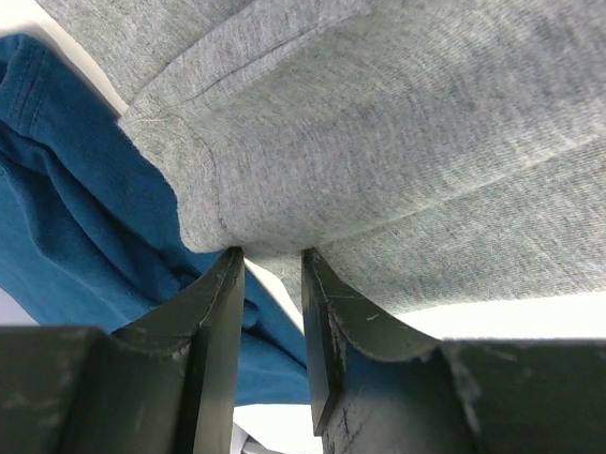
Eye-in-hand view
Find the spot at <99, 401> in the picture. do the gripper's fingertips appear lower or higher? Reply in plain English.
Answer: In the picture, the gripper's fingertips appear higher than the spot at <99, 401>.
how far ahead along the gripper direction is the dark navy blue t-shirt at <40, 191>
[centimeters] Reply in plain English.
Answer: The axial distance from the jaws to the dark navy blue t-shirt is 1.4 cm.
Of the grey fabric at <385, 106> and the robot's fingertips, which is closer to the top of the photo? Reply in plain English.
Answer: The grey fabric at <385, 106> is nearer the top of the photo than the robot's fingertips.
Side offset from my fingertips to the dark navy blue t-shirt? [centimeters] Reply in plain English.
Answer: For the fingers to line up with the dark navy blue t-shirt, the hand should shift 8.0 cm to the left.
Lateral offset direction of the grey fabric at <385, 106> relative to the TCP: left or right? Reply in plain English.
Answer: In the photo, the grey fabric at <385, 106> is found to the right of the gripper.
